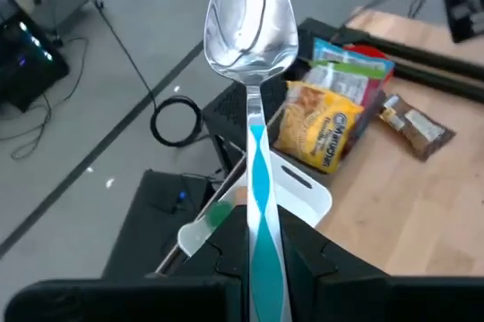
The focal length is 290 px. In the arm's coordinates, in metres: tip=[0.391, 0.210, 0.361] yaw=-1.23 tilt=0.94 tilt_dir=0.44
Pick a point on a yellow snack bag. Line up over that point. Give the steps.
Yellow snack bag: at (322, 113)
Spot straight below the gripper: (271, 316)
Offset right in the image ≈ 0.101 m
Offset up in the image ≈ 0.264 m
Image right, in the arm's axes = (cos(yaw), sin(yaw)) = (cos(-1.23), sin(-1.23)) = (0.334, -0.942)
Image up, in the arm's axes = (-sin(yaw), cos(yaw)) = (0.942, 0.334)
Move = offset right * image right + offset up * image up = 0.101 * (0.334, -0.942) + 0.264 * (0.942, 0.334) = (0.282, -0.007) m
New position = tip + move = (0.391, 0.210) + (0.282, -0.007) = (0.673, 0.203) m
Length of the move = sqrt(0.282^2 + (-0.007)^2) = 0.282 m
Lined up before the move (within 0.02 m)? 0.282 >= 0.02, so no
